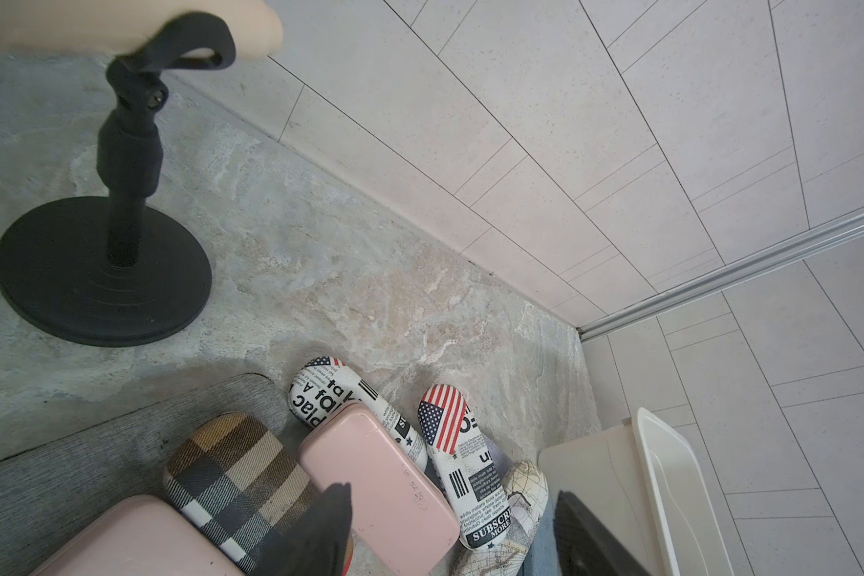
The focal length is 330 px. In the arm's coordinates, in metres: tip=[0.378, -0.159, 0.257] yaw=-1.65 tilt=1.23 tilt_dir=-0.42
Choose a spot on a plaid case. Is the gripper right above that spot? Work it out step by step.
Plaid case: at (236, 483)
Where the gripper would land: (250, 529)
Offset right in the image ≈ -0.017 m
Offset up in the image ≈ 0.022 m
Image right, in the arm's axes = (cos(yaw), sin(yaw)) = (cos(-1.65), sin(-1.65)) = (-0.079, -0.997)
Image up, in the arm's axes = (-sin(yaw), cos(yaw)) = (0.997, -0.079)
Move = offset right · image right + offset up · image up = -0.017 · (-0.079, -0.997) + 0.022 · (0.997, -0.079) = (0.023, 0.015) m
New position = tip + move = (0.378, -0.159) + (0.023, 0.015) = (0.401, -0.144) m
Distance to move = √(0.023² + 0.015²) = 0.027 m
Lined up (within 0.02 m)? 0.027 ≥ 0.02, so no
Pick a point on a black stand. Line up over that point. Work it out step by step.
Black stand: at (105, 271)
Where the gripper would land: (250, 529)
Offset right in the image ≈ -0.135 m
Offset up in the image ≈ 0.142 m
Image right, in the arm's axes = (cos(yaw), sin(yaw)) = (cos(-1.65), sin(-1.65)) = (-0.079, -0.997)
Image up, in the arm's axes = (-sin(yaw), cos(yaw)) = (0.997, -0.079)
Move = offset right · image right + offset up · image up = -0.135 · (-0.079, -0.997) + 0.142 · (0.997, -0.079) = (0.152, 0.123) m
New position = tip + move = (0.378, -0.159) + (0.152, 0.123) = (0.530, -0.036) m
Distance to move = √(0.152² + 0.123²) = 0.196 m
Lined up before the move (within 0.02 m)? 0.196 ≥ 0.02, so no
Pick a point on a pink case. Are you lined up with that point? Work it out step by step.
Pink case: at (405, 522)
Where the gripper would land: (250, 529)
Offset right in the image ≈ 0.129 m
Offset up in the image ≈ 0.010 m
Image right, in the arm's axes = (cos(yaw), sin(yaw)) = (cos(-1.65), sin(-1.65)) = (-0.079, -0.997)
Image up, in the arm's axes = (-sin(yaw), cos(yaw)) = (0.997, -0.079)
Move = offset right · image right + offset up · image up = 0.129 · (-0.079, -0.997) + 0.010 · (0.997, -0.079) = (0.000, -0.129) m
New position = tip + move = (0.378, -0.159) + (0.000, -0.129) = (0.378, -0.288) m
Distance to move = √(0.000² + (-0.129)²) = 0.129 m
Lined up (within 0.02 m)? 0.129 ≥ 0.02, so no
